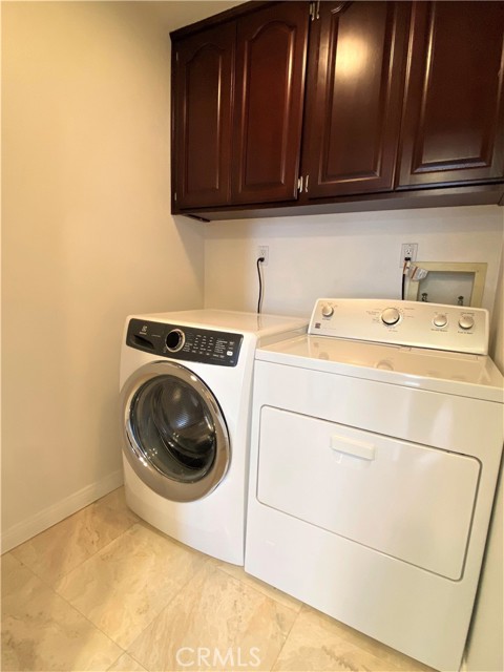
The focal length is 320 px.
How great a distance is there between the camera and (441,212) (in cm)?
146

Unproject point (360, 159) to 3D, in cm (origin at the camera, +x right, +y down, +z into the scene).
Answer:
(44, -72, 131)

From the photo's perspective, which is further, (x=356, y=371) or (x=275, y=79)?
(x=275, y=79)

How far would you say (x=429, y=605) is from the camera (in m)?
0.92

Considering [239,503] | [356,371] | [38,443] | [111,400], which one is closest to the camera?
[356,371]

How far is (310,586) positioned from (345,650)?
7.6 inches

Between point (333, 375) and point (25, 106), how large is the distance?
149 centimetres

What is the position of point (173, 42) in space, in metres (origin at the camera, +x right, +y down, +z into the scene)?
(-0.41, -1.55, 1.70)

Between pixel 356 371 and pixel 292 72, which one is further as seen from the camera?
pixel 292 72

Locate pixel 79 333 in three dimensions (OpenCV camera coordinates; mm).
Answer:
(-807, -12, 1504)

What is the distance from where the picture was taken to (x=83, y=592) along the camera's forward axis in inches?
46.1

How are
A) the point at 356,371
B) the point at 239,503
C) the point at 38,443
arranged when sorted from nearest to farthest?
the point at 356,371 < the point at 239,503 < the point at 38,443

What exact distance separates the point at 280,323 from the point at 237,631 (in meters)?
1.11

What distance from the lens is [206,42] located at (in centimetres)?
160

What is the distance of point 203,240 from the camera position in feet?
7.09

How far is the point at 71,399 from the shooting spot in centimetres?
151

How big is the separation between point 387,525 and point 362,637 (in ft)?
1.55

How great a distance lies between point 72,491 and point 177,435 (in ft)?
2.02

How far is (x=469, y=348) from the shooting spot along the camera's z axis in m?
1.21

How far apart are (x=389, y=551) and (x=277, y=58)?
1945 millimetres

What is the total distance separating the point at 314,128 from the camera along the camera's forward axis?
1.38 metres

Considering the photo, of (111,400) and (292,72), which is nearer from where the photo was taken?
(292,72)

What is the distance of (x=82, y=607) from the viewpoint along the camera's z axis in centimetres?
112
